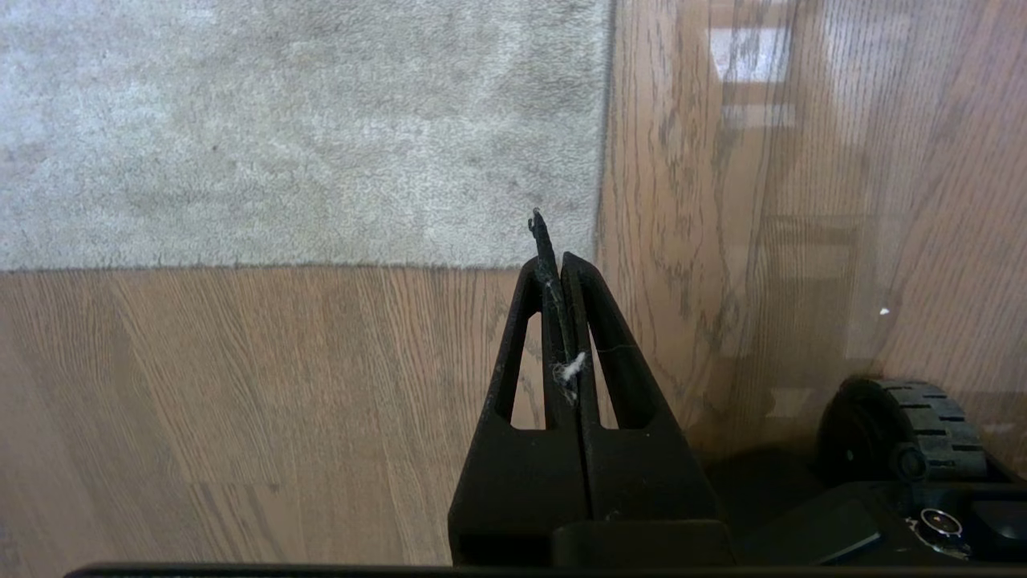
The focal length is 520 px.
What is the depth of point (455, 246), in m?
0.468
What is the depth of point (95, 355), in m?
0.559
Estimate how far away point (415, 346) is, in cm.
53.7
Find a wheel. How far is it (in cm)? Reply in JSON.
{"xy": [896, 434], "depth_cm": 44.6}
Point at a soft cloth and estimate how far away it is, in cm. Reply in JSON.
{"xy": [351, 131], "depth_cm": 43.9}
